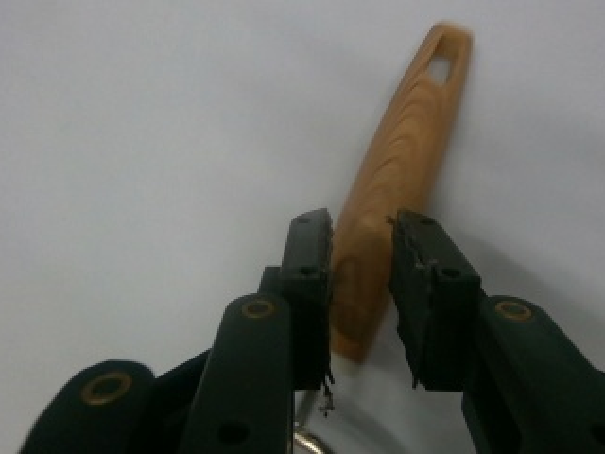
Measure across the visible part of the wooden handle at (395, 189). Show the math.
Real span ≈ 1.9 cm
Opposite edges: (358, 176), (426, 201)
Apparent span = √((426 − 358)² + (201 − 176)²) = 72 px
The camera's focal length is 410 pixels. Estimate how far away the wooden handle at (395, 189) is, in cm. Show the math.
Depth = focal length × real span ÷ apparent span = 410 × 1.9 ÷ 72 = 10.8 cm
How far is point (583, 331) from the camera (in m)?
0.127
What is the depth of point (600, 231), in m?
0.133
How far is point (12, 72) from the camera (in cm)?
18.0
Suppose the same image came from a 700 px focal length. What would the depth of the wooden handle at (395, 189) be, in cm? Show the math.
Depth = focal length × real span ÷ apparent span = 700 × 1.9 ÷ 72 = 18.5 cm
